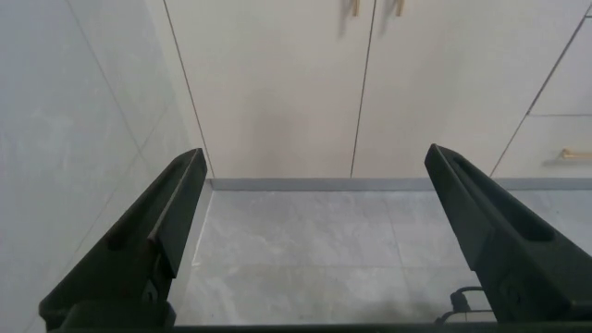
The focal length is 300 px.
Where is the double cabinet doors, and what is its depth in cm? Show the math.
Location: (360, 83)
Opposite edges: (190, 89), (538, 89)
Size in pixels = 538 - 190 = 348 px
Actual size: about 74.9 cm
Distance = focal length * actual size / size in pixels = 300 * 74.9 / 348 = 64.6 cm
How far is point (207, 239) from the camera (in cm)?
80.0
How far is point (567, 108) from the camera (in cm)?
68.2
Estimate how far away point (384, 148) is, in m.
0.748
